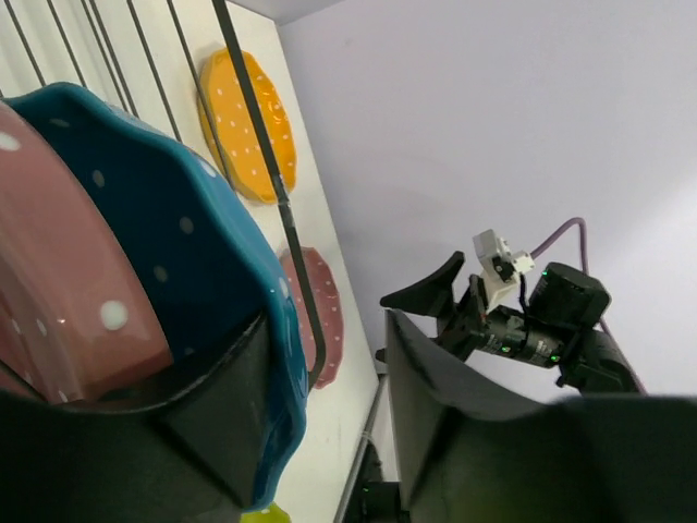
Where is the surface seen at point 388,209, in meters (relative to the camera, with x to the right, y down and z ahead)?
(0.077, -0.102, 0.800)

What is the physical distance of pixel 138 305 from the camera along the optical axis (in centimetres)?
9.7

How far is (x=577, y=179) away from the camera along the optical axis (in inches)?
27.88

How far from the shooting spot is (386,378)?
2.997 ft

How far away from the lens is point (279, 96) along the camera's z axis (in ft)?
2.159

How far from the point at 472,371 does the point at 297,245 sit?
27.2cm

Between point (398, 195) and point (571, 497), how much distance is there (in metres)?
0.771

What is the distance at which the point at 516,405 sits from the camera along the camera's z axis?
2.67 inches

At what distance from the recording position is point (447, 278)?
527 mm

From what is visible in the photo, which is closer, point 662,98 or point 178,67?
point 178,67

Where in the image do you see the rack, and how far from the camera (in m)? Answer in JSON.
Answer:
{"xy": [261, 143], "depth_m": 0.331}

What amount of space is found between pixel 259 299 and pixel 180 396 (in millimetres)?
59

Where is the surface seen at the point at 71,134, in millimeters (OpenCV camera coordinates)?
(-84, -40, 129)

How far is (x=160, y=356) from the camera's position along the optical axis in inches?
3.91

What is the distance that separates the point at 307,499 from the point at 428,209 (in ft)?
1.671

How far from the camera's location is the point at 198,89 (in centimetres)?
45.3

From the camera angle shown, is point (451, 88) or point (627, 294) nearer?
point (451, 88)

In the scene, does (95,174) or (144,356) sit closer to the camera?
(144,356)
